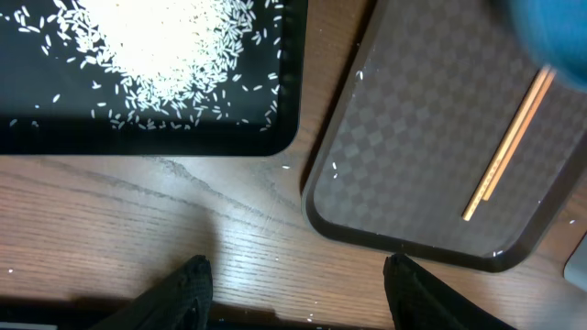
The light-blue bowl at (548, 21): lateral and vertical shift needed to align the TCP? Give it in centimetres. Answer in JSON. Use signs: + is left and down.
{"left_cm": -21.2, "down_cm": -7.2}

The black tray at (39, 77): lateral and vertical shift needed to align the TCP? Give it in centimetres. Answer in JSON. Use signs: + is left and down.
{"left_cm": 17.7, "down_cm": -3.7}

